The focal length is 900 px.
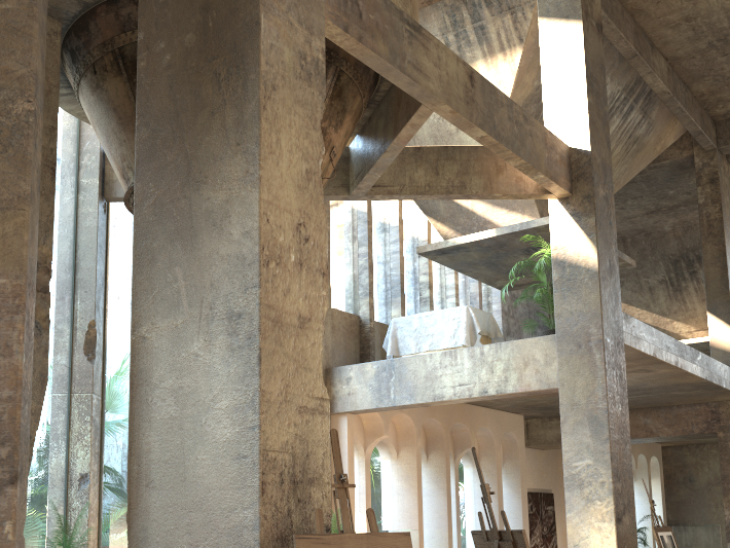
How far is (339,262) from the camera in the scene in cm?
3408

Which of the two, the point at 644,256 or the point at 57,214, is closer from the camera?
the point at 644,256

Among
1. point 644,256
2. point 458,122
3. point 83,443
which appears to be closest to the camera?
point 458,122

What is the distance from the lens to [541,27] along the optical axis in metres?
12.5

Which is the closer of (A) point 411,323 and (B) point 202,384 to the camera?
(B) point 202,384

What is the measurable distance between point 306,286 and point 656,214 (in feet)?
59.1

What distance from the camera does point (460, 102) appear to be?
31.1ft

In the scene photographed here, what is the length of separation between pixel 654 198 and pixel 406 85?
531 inches

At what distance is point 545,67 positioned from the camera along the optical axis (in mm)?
12356

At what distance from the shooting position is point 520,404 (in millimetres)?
16976

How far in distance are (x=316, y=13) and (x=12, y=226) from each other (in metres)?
2.33

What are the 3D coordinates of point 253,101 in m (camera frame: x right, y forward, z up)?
(-0.65, 5.39, 0.99)

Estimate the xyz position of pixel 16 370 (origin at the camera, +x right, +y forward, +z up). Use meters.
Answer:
(-2.06, 5.29, -0.57)

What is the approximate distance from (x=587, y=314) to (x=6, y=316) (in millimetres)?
7613

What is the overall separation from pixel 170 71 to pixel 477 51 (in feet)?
29.6

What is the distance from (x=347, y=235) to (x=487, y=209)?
38.0m

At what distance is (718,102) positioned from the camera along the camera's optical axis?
1756cm

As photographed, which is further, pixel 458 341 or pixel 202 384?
pixel 458 341

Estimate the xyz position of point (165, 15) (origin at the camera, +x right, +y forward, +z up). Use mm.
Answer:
(-1294, 6048, 1653)

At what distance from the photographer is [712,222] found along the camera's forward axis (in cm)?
1794

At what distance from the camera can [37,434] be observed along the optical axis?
1652 inches

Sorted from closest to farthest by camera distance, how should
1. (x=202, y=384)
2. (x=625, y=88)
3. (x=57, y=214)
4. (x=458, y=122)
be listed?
(x=202, y=384)
(x=458, y=122)
(x=625, y=88)
(x=57, y=214)

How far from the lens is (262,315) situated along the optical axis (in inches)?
198
